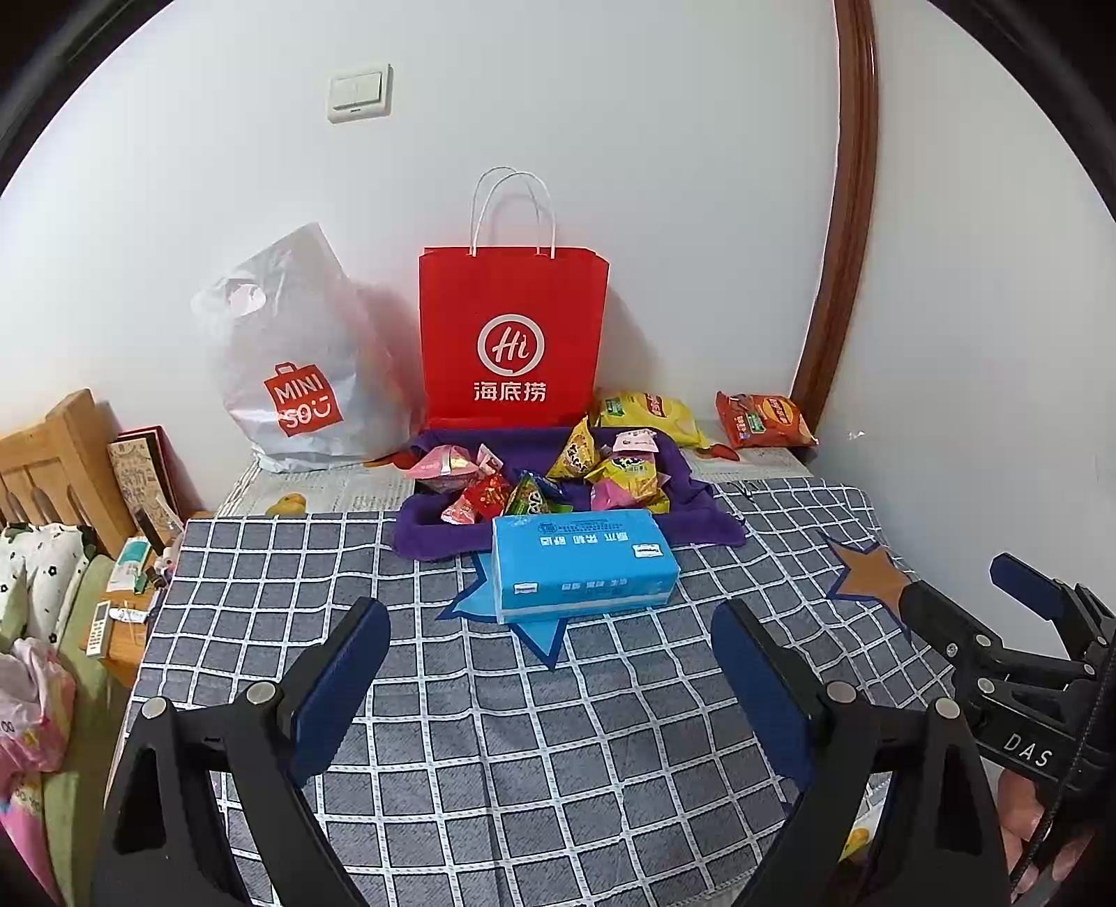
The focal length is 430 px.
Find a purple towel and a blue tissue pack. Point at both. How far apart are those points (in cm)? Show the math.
Purple towel: pixel (433, 538), depth ~ 40.1 cm
Blue tissue pack: pixel (583, 562), depth ~ 35.4 cm
Gap in the image plane ~ 14.1 cm
Depth gap = 40.1 - 35.4 = 4.7 cm
Distance = sqrt(gap in the image plane**2 + depth gap**2) = sqrt(14.1**2 + 4.7**2) = 14.9 cm
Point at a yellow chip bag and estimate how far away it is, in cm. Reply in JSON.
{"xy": [653, 416], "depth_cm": 64.6}
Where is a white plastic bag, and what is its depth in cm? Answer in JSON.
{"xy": [300, 363], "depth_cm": 43.6}
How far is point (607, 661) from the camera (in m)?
0.337
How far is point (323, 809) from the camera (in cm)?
20.0
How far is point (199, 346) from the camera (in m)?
0.513
